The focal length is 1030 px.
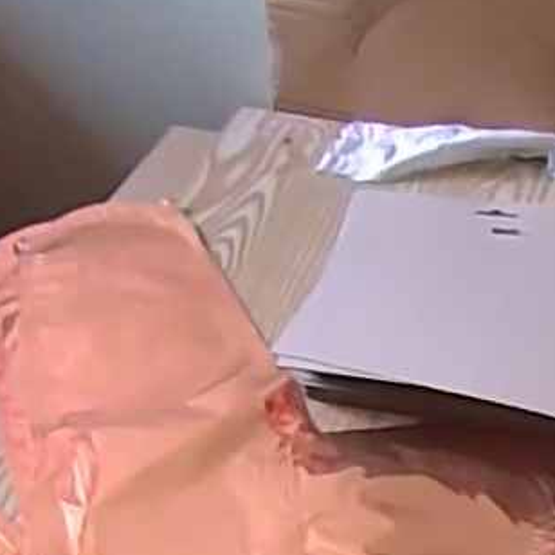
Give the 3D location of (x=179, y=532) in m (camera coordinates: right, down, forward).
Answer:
(-0.050, 0.129, 0.518)

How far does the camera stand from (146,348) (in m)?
0.643

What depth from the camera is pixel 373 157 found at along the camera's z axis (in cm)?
80.1

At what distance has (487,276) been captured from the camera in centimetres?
62.5

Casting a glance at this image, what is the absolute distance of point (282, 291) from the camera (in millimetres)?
690

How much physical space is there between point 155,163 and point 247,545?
0.402 m

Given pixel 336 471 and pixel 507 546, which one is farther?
pixel 336 471

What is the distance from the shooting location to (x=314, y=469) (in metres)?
0.551

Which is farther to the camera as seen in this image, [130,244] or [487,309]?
[130,244]

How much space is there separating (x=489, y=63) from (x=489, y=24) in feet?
0.100

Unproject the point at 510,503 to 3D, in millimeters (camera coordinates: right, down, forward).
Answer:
(119, 115, 510)

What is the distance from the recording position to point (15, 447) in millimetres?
582

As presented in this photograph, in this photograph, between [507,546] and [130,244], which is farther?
[130,244]

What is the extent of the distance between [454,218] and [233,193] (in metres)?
0.193

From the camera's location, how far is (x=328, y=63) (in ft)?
2.767

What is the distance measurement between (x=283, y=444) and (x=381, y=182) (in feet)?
0.934

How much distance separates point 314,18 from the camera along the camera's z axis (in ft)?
2.701

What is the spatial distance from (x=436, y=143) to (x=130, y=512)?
0.396 meters

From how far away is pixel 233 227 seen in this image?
2.476ft

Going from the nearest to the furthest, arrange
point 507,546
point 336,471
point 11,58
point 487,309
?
1. point 507,546
2. point 336,471
3. point 487,309
4. point 11,58

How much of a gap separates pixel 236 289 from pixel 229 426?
0.448 feet

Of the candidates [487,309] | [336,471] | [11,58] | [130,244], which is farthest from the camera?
[11,58]

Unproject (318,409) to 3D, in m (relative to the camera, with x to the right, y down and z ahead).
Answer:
(0.023, 0.076, 0.587)
